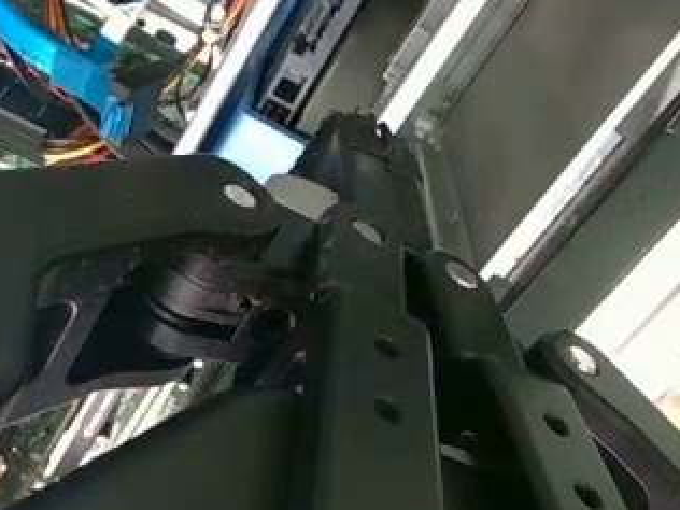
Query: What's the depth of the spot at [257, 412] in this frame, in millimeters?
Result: Estimated at 85 millimeters.
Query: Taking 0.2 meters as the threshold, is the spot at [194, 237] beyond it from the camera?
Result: No
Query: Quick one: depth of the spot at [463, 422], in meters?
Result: I'd estimate 0.107 meters.
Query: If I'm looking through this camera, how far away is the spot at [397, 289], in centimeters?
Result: The camera is 11.3 centimeters from the spot at [397, 289].
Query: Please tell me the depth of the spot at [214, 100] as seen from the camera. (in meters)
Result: It's about 0.206 meters away.
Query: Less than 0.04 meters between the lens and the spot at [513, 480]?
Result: No
